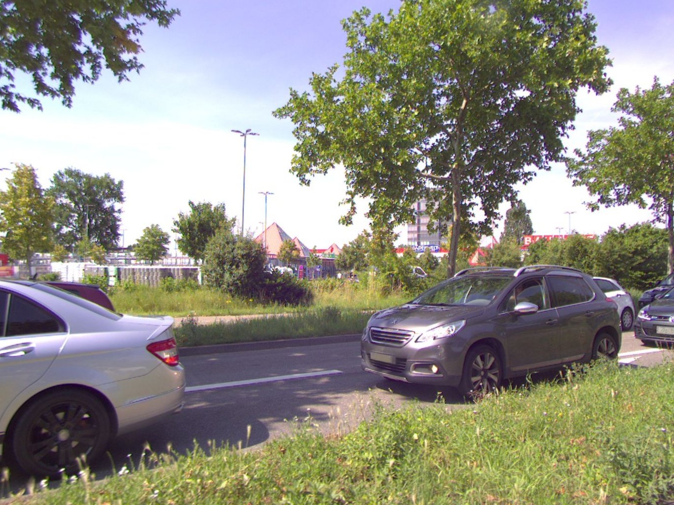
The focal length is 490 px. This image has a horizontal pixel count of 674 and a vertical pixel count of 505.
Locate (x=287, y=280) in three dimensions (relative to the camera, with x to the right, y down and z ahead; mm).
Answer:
(-2145, 1187, 20922)

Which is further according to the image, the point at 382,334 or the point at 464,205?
the point at 464,205

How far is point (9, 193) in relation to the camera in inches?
881

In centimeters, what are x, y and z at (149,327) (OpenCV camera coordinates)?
(-152, 58, 386)

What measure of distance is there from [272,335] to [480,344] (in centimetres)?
556

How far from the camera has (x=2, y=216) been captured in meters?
21.2

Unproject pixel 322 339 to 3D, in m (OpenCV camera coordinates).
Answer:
(-0.34, 1.88, 10.95)

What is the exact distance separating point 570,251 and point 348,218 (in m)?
22.3

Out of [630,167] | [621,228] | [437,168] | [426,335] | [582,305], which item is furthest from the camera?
[621,228]

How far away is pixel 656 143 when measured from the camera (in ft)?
72.2

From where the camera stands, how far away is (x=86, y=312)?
3585mm

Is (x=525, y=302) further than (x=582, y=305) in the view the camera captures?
No

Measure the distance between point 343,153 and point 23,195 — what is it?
15.8 m

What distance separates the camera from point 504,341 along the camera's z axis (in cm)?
598

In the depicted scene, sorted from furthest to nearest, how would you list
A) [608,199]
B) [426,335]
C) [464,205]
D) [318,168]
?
[608,199] → [464,205] → [318,168] → [426,335]

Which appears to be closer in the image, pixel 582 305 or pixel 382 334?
pixel 382 334

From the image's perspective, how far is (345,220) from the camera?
15.0 m

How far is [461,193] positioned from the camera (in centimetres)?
1839

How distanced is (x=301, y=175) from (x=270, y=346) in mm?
8024

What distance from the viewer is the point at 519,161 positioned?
19707 millimetres

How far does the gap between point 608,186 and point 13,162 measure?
29.3 metres

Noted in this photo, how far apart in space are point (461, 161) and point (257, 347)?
9.60 m

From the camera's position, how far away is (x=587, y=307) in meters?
6.98
